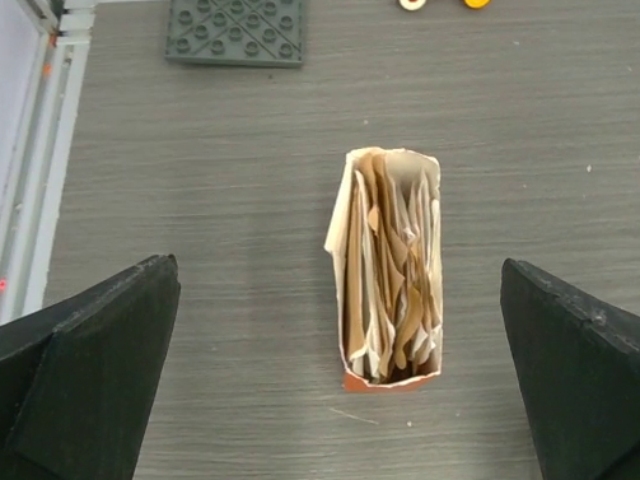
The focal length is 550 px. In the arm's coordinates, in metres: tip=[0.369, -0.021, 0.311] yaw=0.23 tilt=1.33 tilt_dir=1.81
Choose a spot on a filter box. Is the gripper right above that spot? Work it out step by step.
Filter box: pixel (387, 279)
Going straight down, the gripper lands at: (345, 375)
Offset right in the image ≈ 0.022 m
Offset up in the image ≈ 0.046 m
Image right, in the arm's axes = (cos(yaw), sin(yaw)) = (cos(0.23), sin(0.23)) = (0.974, 0.228)
Image up, in the arm's axes = (-sin(yaw), cos(yaw)) = (-0.228, 0.974)
Move = offset right · image right + offset up · image up = 0.022 · (0.974, 0.228) + 0.046 · (-0.228, 0.974) = (0.011, 0.050) m
Target = tip + move = (0.369, -0.021) + (0.011, 0.050) = (0.380, 0.029) m
Distance to move = √(0.011² + 0.050²) = 0.051 m
Lined up (within 0.02 m)? 0.051 ≥ 0.02, so no
